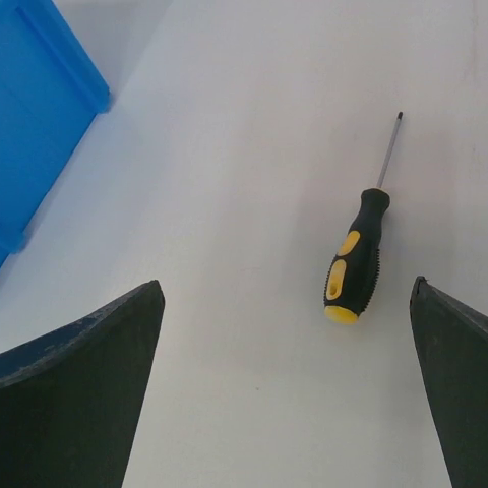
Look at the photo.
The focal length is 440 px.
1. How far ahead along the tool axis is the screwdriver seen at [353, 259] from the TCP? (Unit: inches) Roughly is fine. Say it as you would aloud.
two inches
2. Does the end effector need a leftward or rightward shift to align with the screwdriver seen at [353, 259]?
right
